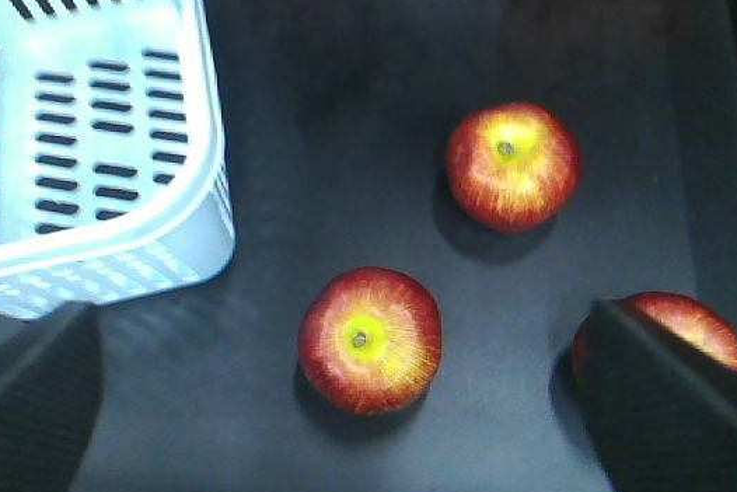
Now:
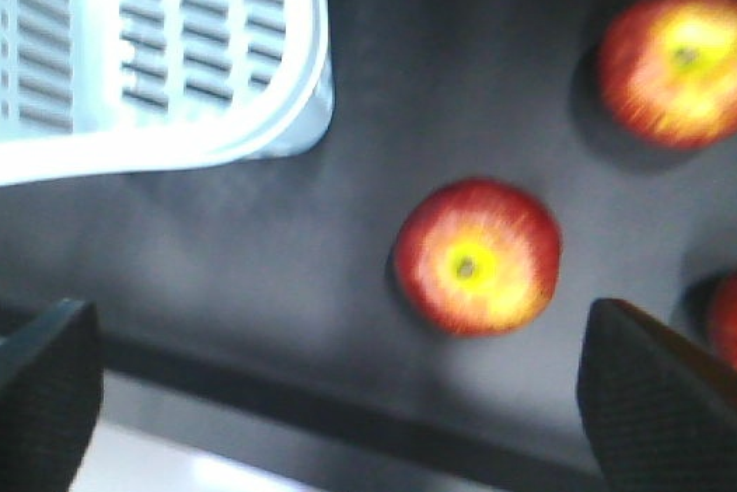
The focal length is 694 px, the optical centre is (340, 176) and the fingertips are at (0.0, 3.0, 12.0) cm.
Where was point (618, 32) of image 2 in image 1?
[453, 140]
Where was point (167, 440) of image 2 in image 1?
out of view
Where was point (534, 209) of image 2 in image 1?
[411, 282]
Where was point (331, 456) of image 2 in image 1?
out of view
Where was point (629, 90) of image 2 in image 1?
[470, 180]
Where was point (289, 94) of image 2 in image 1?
[192, 183]
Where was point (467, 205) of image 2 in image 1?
[354, 283]
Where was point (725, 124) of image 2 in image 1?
[545, 196]
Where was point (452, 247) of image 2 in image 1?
[346, 322]
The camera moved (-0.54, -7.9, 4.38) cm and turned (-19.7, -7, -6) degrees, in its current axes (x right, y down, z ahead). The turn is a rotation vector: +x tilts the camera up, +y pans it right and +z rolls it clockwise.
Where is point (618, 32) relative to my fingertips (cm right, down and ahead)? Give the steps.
Same point in image 1: (453, 140)
Lens distortion: small
Corrected for the turn = (453, 140) rotated by (19.7, 7, 6) degrees = (573, -100)
Parallax in y = -100 - 32 = -132 px
Pixels from centre = -100 - 176 = -276 px
Depth = (focal length * move down - pixels from centre * move ahead) / parallax = (694 * (-7.9) - (-276) * 4.38) / (-132) = (-5482.6 - (-1208.88)) / (-132) = -4273.72 / (-132) = 32.4 cm
Right of the camera = (x - centre x) * depth / focal length = (618 - 340) * 32.4 / 694 = 13.0 cm
Down from the camera = (y - centre y) * depth / focal length = (32 - 176) * 32.4 / 694 = -6.7 cm
Offset = (right, down, depth) - fingertips = (13.0, -6.7, 32.4) - (0.0, 3.0, 12.0) = (13.0, -9.7, 20.4) cm
Would closing now pinch that exact spot? no
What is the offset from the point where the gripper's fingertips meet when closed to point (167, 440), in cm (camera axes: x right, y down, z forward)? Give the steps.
Same point in image 1: out of view, so can't triangulate
Estimated depth ≈ 32.5 cm
Right of the camera = (x - centre x) * depth / focal length = (167 - 340) * 32.5 / 694 = -8.1 cm
Down from the camera = (y - centre y) * depth / focal length = (440 - 176) * 32.5 / 694 = 12.4 cm
Offset = (right, down, depth) - fingertips = (-8.1, 12.4, 32.5) - (0.0, 3.0, 12.0) = (-8.1, 9.4, 20.5) cm
Would closing now pinch that exact spot? no
